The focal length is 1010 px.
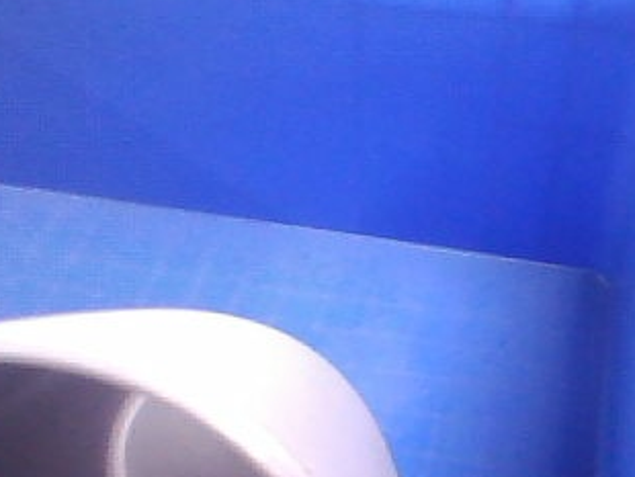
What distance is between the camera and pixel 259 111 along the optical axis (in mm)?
469

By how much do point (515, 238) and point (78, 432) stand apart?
0.34 metres

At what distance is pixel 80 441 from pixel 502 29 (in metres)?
0.30

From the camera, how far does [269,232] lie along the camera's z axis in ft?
1.66

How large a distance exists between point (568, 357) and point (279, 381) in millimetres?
346

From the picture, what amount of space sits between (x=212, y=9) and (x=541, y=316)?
0.20 metres

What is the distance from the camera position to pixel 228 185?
0.50m

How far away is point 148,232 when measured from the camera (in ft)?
1.68

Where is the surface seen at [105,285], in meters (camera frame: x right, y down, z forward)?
(-0.100, 0.023, 0.486)

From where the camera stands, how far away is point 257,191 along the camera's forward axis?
0.50m

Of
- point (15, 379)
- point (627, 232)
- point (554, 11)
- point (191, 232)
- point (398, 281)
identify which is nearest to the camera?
point (15, 379)

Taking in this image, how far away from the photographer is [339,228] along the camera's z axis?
50.2cm

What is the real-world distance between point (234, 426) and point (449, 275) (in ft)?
1.29

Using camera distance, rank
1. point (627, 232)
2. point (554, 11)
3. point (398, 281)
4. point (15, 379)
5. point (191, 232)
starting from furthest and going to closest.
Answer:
point (191, 232) > point (398, 281) > point (627, 232) > point (554, 11) > point (15, 379)

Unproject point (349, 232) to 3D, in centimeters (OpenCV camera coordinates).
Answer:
(1.6, -0.3, 50.2)

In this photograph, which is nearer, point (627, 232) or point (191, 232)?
point (627, 232)

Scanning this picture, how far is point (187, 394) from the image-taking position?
9.0cm

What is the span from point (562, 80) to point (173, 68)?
0.17 meters

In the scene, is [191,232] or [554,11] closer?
[554,11]

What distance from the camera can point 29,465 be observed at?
0.488 feet

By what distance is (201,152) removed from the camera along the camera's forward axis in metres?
0.49

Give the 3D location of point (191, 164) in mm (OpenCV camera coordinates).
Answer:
(-61, -36, 500)

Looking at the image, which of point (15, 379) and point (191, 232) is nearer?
point (15, 379)
